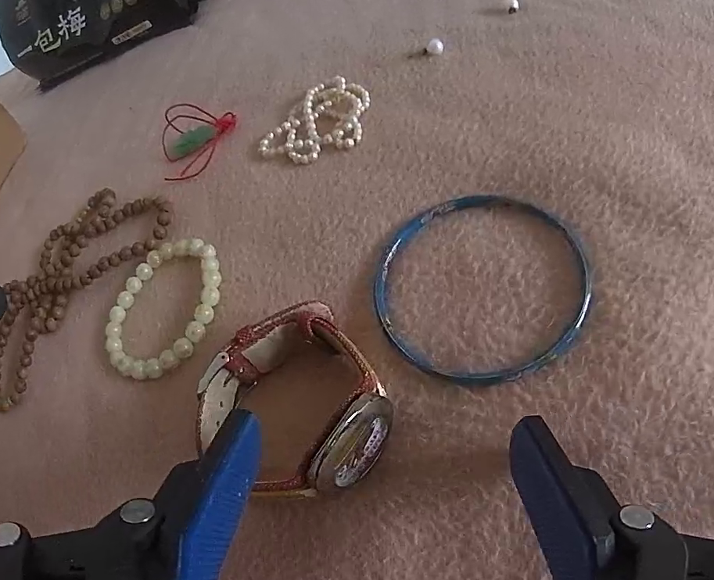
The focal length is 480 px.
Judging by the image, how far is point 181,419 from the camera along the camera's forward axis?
6.25 inches

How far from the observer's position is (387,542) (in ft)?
0.39

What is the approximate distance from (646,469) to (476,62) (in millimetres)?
185

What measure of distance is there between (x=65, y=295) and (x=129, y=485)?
0.374 feet

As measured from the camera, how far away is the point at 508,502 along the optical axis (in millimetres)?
115

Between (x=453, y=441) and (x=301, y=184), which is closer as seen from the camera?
(x=453, y=441)

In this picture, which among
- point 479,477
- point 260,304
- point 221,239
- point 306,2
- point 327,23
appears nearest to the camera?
point 479,477

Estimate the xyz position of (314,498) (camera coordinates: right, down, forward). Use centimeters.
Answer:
(-1.3, 6.1, 13.2)

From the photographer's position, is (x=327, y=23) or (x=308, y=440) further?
(x=327, y=23)

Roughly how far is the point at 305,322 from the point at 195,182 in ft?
0.38

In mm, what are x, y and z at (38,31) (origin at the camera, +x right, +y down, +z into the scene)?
(-327, -262, 359)

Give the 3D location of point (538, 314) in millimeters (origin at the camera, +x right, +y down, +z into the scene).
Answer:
(55, 7, 138)

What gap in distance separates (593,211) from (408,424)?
94 millimetres

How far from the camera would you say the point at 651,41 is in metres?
0.18

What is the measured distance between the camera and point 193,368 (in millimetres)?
168

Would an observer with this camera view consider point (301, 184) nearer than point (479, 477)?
No

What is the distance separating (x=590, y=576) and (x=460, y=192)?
13.6 centimetres

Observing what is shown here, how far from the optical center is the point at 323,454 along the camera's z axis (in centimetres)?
11.9

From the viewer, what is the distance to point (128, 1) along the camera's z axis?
33.3cm

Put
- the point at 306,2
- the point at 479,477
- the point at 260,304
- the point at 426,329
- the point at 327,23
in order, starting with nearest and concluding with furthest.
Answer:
the point at 479,477 → the point at 426,329 → the point at 260,304 → the point at 327,23 → the point at 306,2

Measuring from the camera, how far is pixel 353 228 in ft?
0.58

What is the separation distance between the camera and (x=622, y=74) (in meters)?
0.18

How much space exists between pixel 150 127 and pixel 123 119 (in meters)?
0.04
